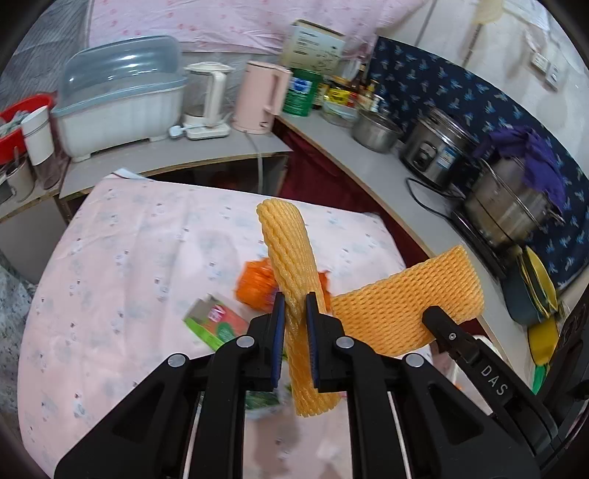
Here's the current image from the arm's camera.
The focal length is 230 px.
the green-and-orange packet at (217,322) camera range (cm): 24.4
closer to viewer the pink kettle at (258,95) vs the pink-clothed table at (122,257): pink-clothed table
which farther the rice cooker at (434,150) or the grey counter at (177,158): rice cooker
